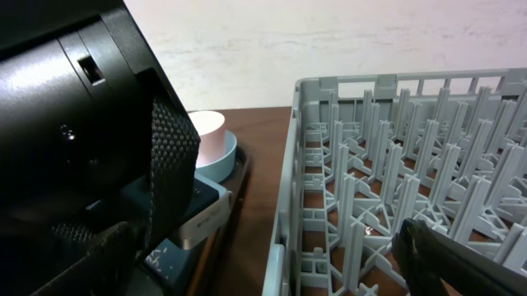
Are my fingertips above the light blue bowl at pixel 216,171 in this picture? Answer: No.
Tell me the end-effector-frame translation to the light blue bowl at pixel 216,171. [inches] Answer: Go 2.4 in left, 4.4 in down and 9.8 in forward.
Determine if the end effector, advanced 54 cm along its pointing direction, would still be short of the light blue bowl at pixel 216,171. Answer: No
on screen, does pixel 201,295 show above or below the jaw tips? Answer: In the camera image, pixel 201,295 is below the jaw tips.
